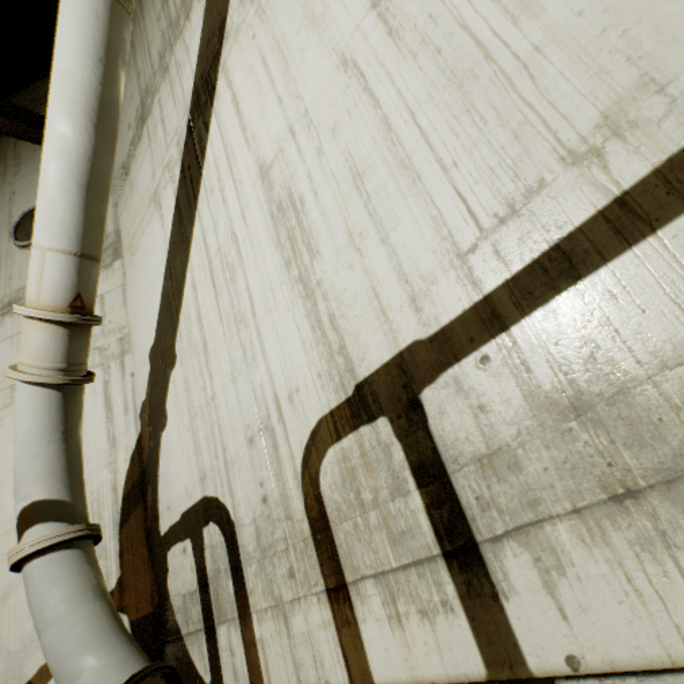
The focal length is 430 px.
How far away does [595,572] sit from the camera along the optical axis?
1.42 m

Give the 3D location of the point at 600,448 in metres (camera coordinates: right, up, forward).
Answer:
(0.86, -0.36, 1.47)

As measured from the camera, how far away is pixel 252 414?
3086mm

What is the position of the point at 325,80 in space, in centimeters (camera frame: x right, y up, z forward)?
(-12, 169, 290)

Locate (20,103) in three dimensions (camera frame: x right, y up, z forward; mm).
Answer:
(-6375, 4697, 8592)

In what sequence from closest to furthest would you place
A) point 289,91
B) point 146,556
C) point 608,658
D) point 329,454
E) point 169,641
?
point 608,658
point 329,454
point 289,91
point 169,641
point 146,556

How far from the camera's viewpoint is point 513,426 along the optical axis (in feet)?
5.55

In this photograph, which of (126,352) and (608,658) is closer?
(608,658)

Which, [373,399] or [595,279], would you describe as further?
[373,399]

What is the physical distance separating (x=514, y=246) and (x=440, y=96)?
0.91 metres

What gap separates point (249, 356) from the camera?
3208 mm

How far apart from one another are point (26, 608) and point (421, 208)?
5414mm

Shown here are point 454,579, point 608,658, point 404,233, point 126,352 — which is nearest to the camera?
point 608,658

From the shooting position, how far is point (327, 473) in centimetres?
242

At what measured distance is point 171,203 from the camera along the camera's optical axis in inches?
190

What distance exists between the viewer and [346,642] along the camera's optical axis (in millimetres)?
2163

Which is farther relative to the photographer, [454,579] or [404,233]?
[404,233]

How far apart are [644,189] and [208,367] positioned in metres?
3.15

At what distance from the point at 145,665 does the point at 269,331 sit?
242 cm

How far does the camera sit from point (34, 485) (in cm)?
327

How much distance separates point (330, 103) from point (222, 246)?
59.0 inches

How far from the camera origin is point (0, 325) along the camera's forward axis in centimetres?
610

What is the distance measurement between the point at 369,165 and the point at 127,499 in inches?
162
